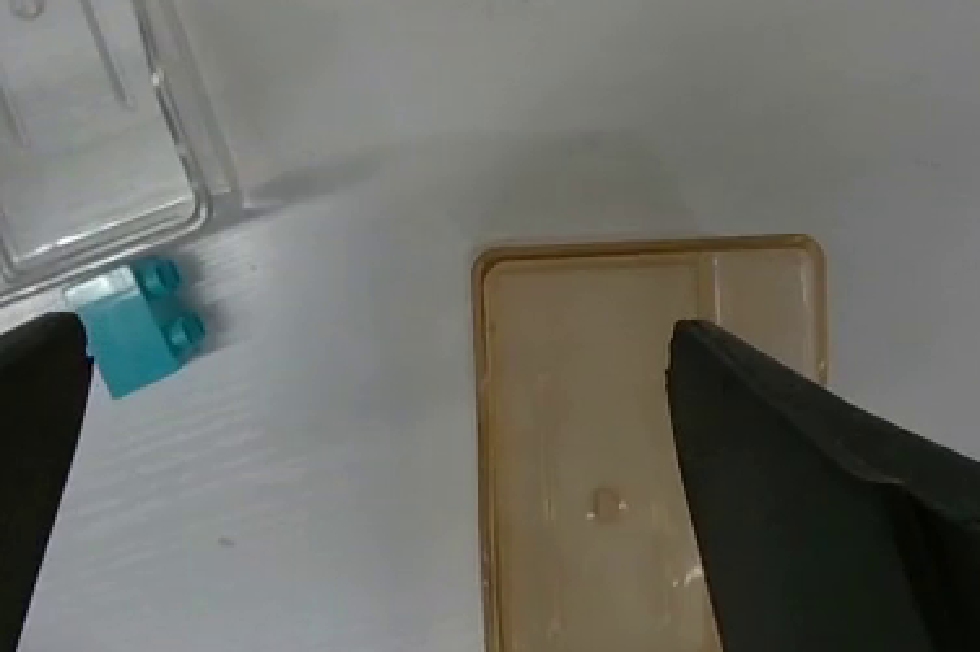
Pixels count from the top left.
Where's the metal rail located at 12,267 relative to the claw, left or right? This photo doesn't show any metal rail.
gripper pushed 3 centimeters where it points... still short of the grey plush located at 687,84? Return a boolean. I can't tell, because I don't see any grey plush.
